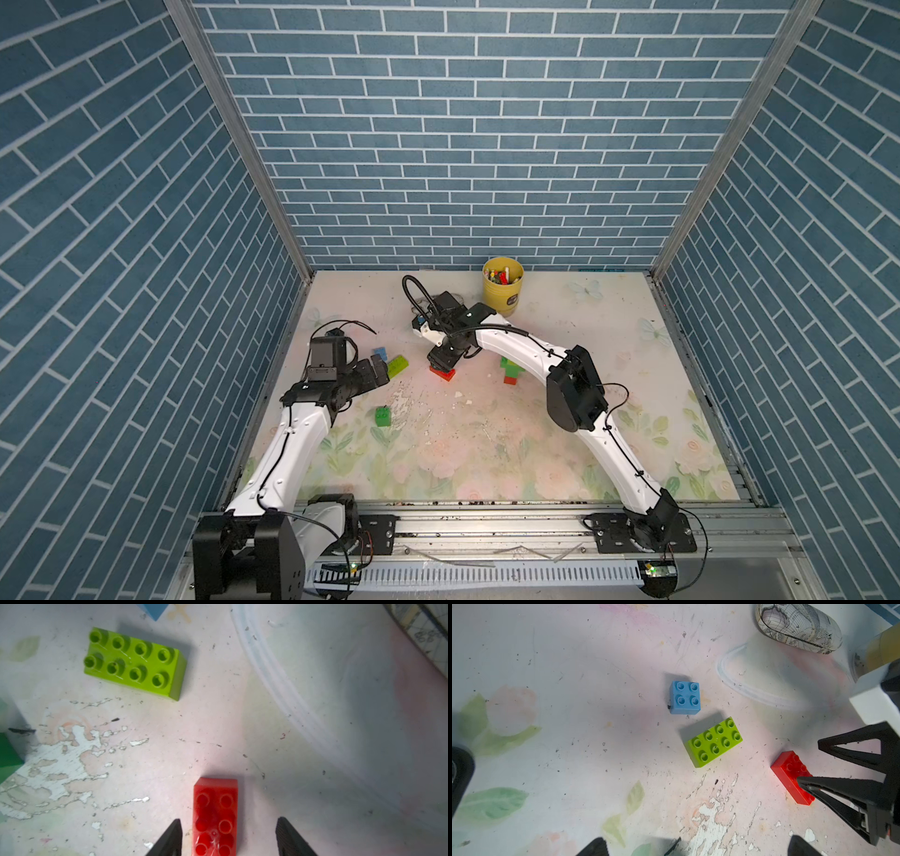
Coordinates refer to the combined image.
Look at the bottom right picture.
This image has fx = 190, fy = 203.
In a straight line, how far is the square brick at x=685, y=696 from the fingertips in millimetres? A rough figure will do. Tell me briefly. roughly 150 mm
